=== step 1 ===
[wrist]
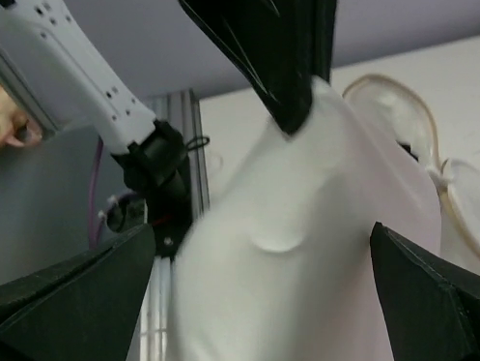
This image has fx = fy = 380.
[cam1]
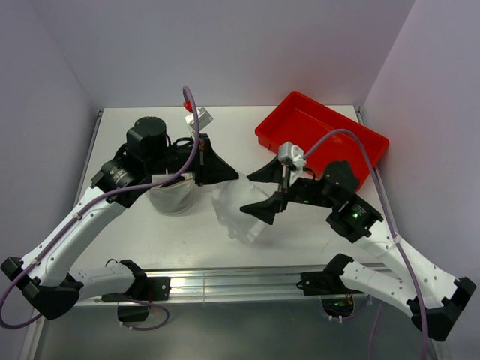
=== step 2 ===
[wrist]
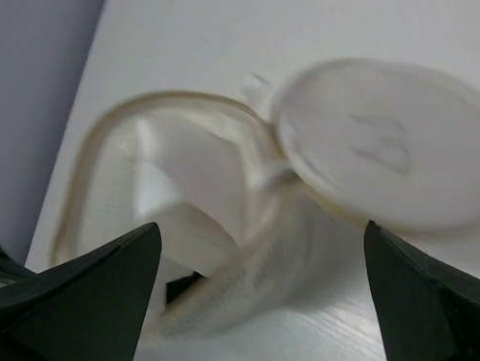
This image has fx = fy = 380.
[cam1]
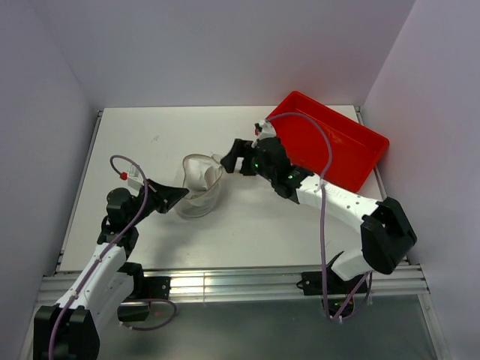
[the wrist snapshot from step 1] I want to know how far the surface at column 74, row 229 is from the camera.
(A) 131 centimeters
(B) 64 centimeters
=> B
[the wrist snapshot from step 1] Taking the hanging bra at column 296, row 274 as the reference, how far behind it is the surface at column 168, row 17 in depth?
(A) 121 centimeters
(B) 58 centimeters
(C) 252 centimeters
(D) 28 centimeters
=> B
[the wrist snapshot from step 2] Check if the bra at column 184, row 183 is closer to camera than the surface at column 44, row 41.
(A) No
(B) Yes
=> B
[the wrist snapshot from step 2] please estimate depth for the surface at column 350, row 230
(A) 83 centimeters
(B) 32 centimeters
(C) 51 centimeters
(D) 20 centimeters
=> B
